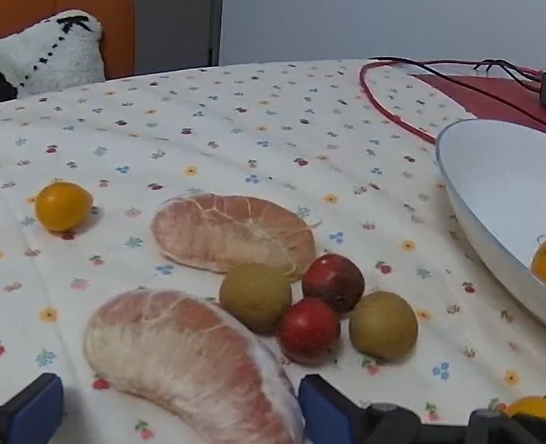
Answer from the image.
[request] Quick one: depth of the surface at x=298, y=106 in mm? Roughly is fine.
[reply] 365 millimetres
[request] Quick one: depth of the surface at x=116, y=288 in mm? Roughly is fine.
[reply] 189 millimetres
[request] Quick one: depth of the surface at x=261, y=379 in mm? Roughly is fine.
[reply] 149 millimetres
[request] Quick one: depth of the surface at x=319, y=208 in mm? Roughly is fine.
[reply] 258 millimetres
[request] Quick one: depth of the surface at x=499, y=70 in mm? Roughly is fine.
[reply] 579 millimetres
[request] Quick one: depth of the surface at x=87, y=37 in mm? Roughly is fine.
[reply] 634 millimetres
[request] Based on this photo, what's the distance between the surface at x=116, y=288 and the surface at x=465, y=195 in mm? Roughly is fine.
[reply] 198 millimetres
